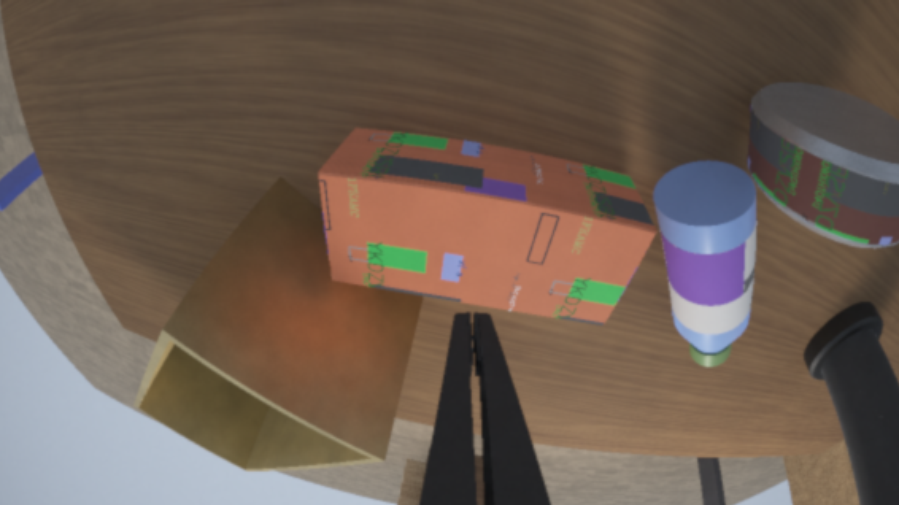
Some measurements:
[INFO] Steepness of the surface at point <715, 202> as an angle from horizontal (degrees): 90
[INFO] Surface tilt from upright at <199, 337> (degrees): 0
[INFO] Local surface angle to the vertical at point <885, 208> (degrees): 76
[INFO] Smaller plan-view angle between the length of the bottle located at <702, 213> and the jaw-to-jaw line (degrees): 60
